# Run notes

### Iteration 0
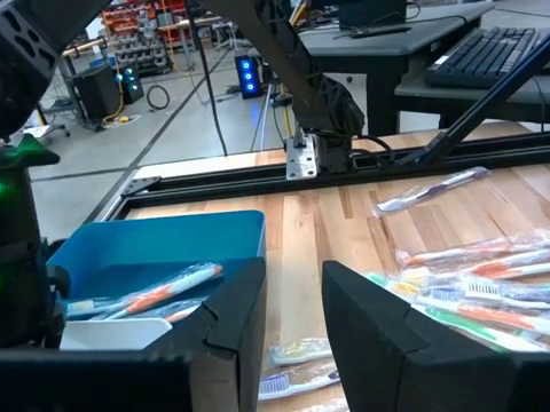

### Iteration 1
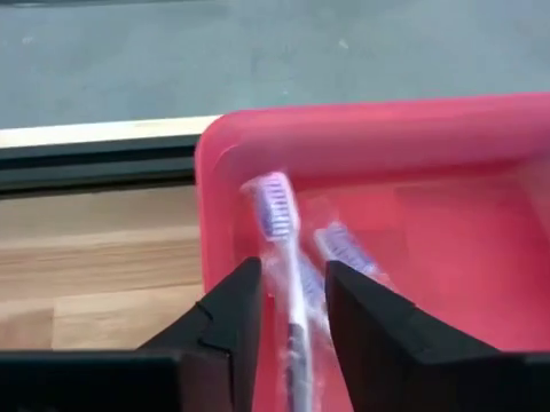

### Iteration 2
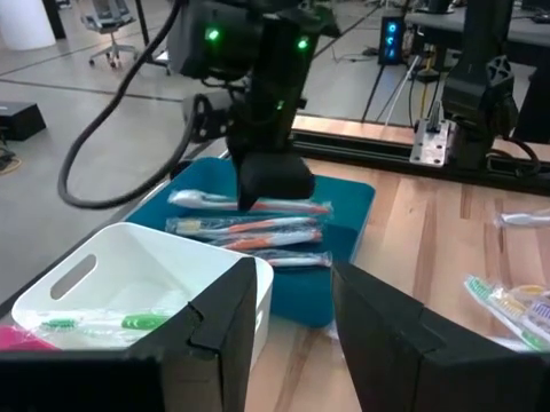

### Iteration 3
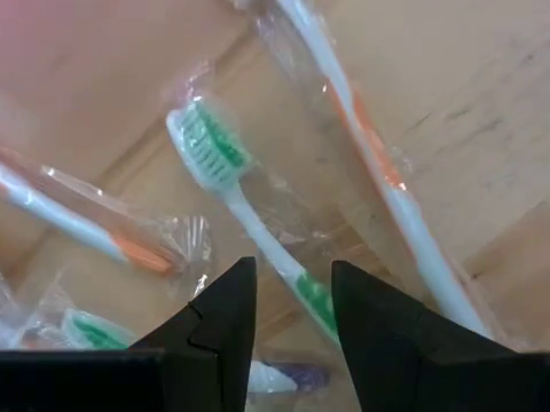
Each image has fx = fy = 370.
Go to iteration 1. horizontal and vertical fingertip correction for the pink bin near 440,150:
7.7 cm right, 2.1 cm up.
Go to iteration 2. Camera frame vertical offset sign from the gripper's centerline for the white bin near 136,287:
Down.
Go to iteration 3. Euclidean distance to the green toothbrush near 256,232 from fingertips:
2.0 cm.
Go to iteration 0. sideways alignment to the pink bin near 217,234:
6.5 cm left.
